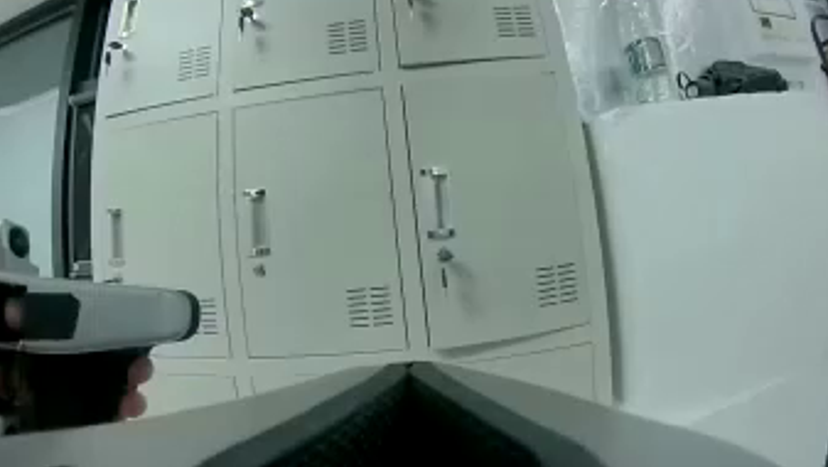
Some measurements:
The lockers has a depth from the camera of 58.1 centimetres.
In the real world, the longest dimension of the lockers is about 40.8 centimetres.
